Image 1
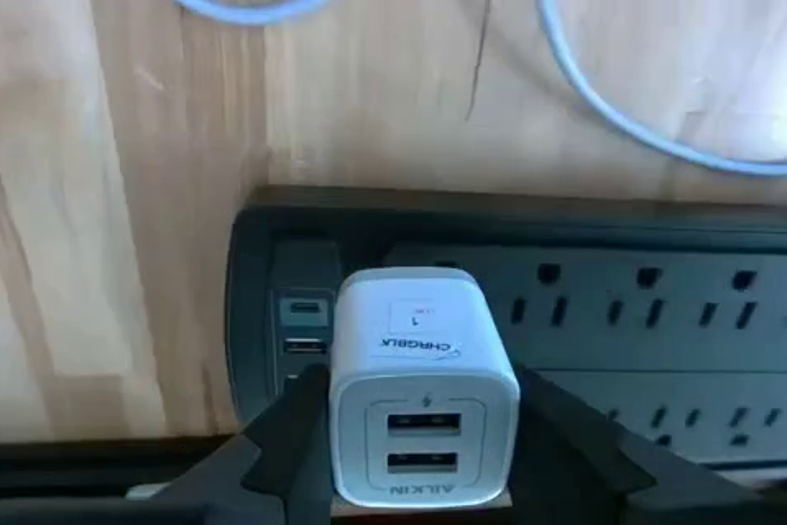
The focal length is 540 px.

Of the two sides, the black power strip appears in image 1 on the right.
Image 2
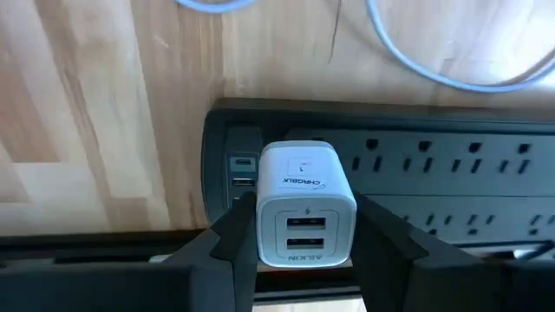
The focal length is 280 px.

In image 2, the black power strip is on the right.
